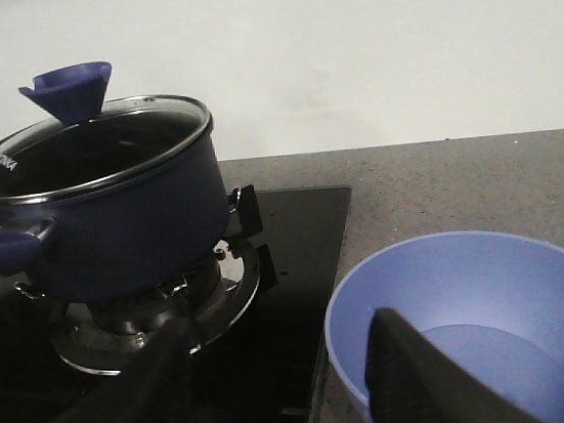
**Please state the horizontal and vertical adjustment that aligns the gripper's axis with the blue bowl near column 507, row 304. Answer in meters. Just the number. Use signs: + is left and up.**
[-0.143, -0.093]

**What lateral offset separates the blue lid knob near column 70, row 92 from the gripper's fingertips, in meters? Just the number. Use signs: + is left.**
0.135

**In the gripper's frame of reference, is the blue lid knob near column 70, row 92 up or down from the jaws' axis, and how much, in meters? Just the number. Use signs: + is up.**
0.028

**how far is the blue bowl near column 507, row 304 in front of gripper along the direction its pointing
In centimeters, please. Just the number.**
17.4

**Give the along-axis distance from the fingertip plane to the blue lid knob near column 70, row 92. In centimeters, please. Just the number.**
24.0

